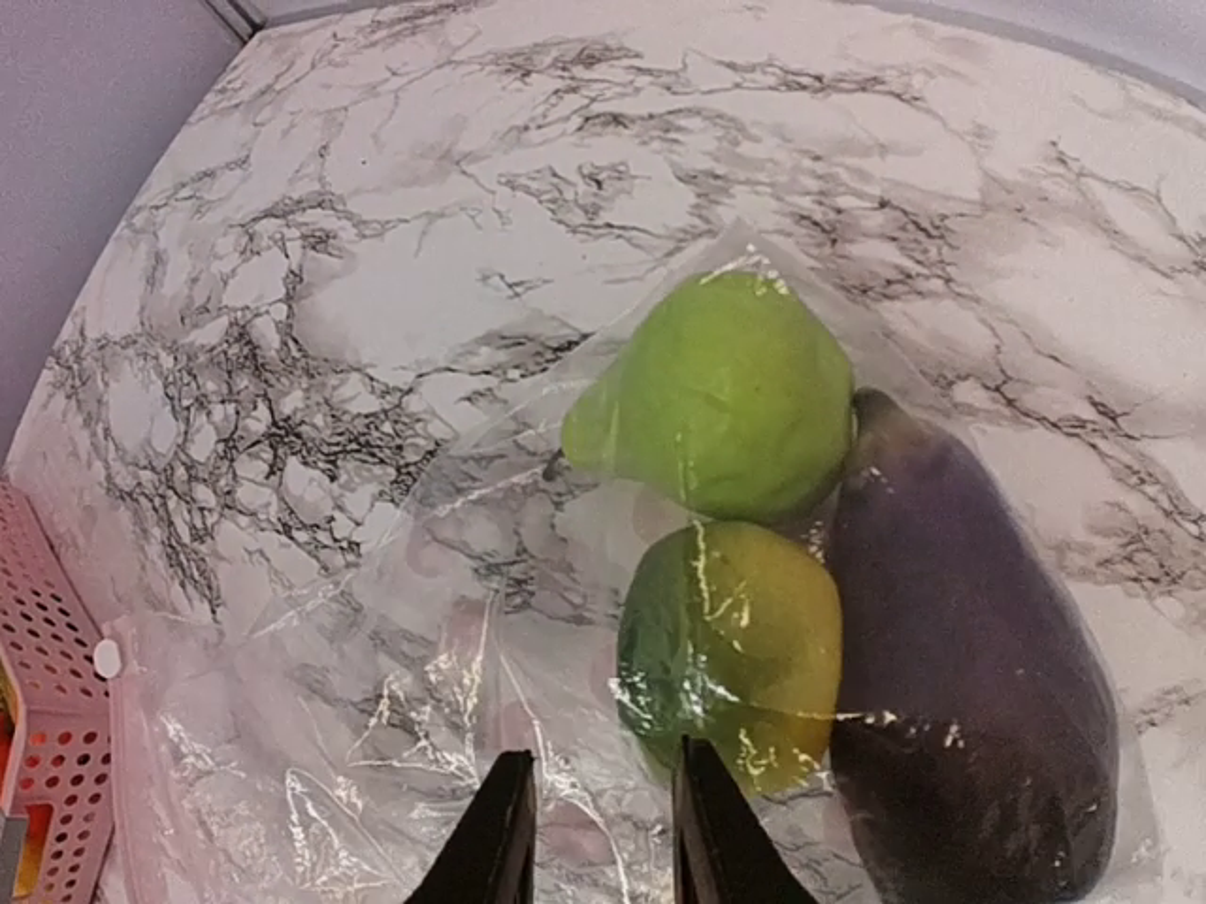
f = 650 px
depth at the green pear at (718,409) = 153 millimeters
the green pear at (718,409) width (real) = 67 millimeters
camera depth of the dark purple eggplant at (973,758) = 109 millimeters
